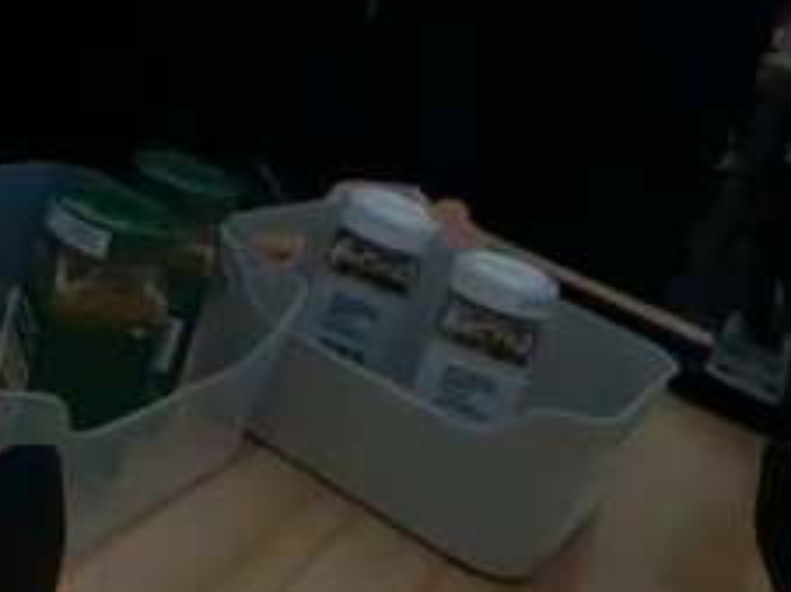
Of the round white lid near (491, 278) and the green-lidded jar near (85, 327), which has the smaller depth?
green-lidded jar
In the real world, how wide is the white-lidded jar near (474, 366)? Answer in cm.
4.0
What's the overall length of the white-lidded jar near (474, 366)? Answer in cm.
6.6
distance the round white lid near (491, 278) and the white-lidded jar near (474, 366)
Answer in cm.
3.6
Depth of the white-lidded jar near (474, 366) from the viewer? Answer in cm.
45.5
